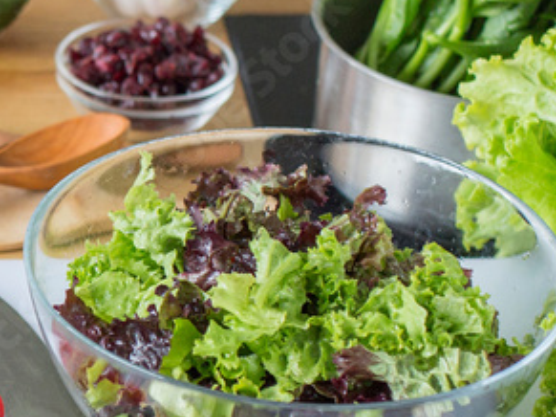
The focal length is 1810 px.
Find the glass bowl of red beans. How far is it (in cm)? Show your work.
Location: (148, 73)
Edges: (56, 62), (234, 85)
Apparent size = √((234 − 56)² + (85 − 62)²) = 179 px
Actual size ≈ 10.1 cm
Distance = focal length × actual size ÷ apparent size = 1810 × 10.1 ÷ 179 = 102.1 cm
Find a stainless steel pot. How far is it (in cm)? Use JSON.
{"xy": [365, 85], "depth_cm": 90.9}
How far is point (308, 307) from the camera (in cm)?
73.6
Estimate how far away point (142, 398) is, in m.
0.702
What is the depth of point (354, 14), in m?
0.993
